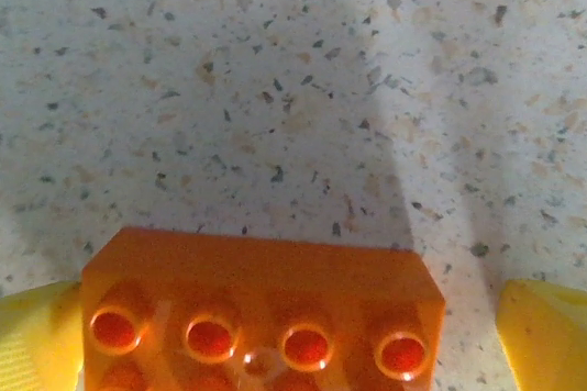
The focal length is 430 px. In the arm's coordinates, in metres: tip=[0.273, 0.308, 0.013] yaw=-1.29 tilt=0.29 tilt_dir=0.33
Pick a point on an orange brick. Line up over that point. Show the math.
Orange brick: at (196, 317)
Where the gripper would land: (293, 303)
Error right in the picture ≈ -0.016 m
Error up in the picture ≈ 0.009 m, after correcting for the viewing angle (in raw pixels, the point is below the landing spot)
Picture right, in the arm's axes = (cos(yaw), sin(yaw)) = (cos(-1.29), sin(-1.29)) = (0.277, -0.961)
Picture up, in the arm's axes = (-sin(yaw), cos(yaw)) = (0.961, 0.277)
Move = error right * picture right + error up * picture up = -0.016 * (0.277, -0.961) + 0.009 * (0.961, 0.277) = (0.004, 0.018) m
Target = tip + move = (0.273, 0.308) + (0.004, 0.018) = (0.277, 0.326) m
Distance to move = sqrt(0.004^2 + 0.018^2) = 0.018 m
Lined up to begin with (within 0.02 m)? 0.018 < 0.02, so yes
